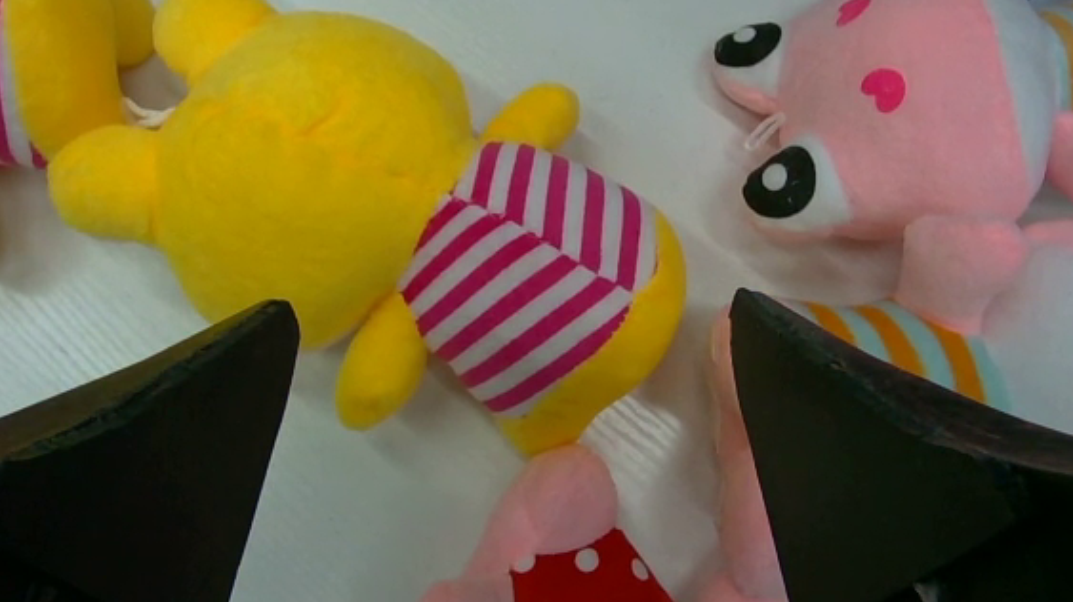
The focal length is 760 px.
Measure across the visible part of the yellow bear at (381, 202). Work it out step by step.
Physical size ≈ 19.8 cm
Edge pixels: (155, 37), (634, 386)
Size in pixels = sqrt((634 - 155)^2 + (386 - 37)^2) = 593 px
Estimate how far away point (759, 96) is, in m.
0.298
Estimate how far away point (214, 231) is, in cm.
22.3
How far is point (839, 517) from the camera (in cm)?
9.5
